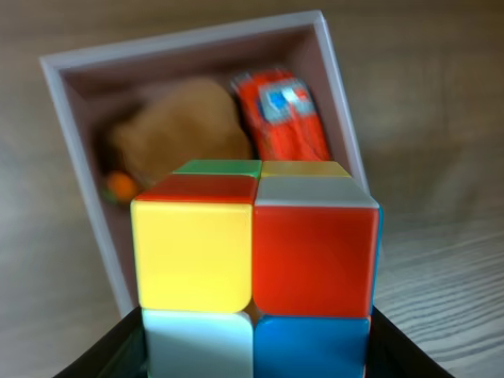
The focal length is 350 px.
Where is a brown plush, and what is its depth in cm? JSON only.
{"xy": [183, 129], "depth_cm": 24.4}
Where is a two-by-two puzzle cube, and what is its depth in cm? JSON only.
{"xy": [256, 229], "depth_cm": 7.1}
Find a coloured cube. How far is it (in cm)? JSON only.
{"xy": [311, 349], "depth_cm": 7.7}
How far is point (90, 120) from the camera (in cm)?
28.8
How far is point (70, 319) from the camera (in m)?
0.296
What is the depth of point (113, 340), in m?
0.068
